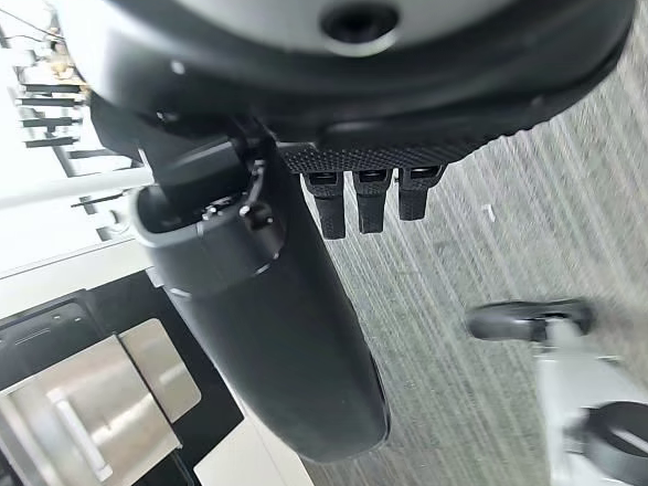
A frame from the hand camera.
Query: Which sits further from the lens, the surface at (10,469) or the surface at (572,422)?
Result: The surface at (10,469) sits farther back.
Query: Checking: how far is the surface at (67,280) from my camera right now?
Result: It's about 34.6in away.
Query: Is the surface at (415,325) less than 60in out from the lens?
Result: yes
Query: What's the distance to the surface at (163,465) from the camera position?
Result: The depth is 27.8in.
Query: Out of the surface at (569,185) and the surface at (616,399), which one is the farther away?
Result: Farther: the surface at (569,185)
